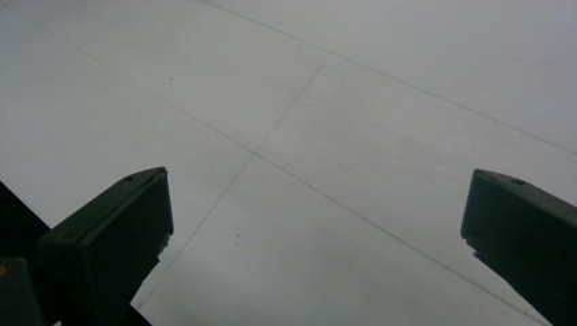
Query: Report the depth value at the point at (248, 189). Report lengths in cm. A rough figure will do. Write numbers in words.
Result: eighteen centimetres
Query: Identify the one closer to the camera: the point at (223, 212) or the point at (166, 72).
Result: the point at (223, 212)
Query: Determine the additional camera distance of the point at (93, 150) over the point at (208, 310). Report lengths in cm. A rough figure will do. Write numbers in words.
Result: five centimetres
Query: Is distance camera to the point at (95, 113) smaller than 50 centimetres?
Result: yes
